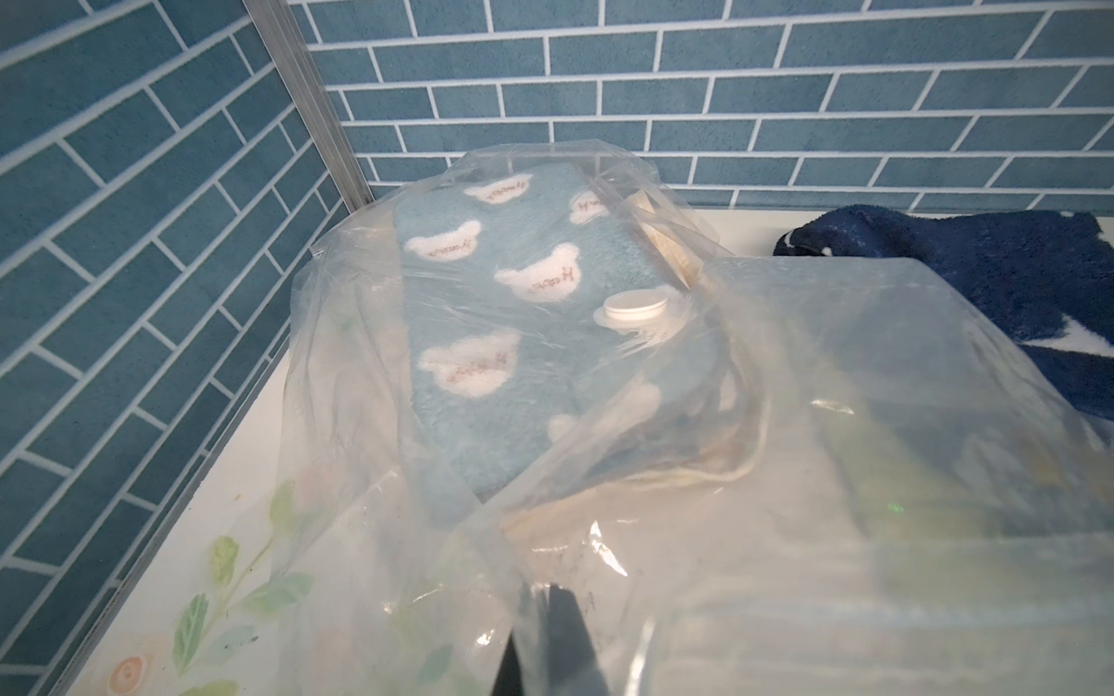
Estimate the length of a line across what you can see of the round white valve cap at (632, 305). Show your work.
True size: about 4.7 cm
Opposite edges: (603, 307), (666, 303)
Size in the image = sqrt((666 - 603)^2 + (307 - 303)^2) = 63 px
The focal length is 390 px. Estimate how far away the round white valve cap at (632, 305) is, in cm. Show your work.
Depth = focal length * true size / size in the image = 390 * 4.7 / 63 = 29.1 cm
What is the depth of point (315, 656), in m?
0.271
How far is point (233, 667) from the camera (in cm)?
27.2
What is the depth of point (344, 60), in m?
0.474
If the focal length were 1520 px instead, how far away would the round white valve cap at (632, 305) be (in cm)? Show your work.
Depth = focal length * true size / size in the image = 1520 * 4.7 / 63 = 113.4 cm
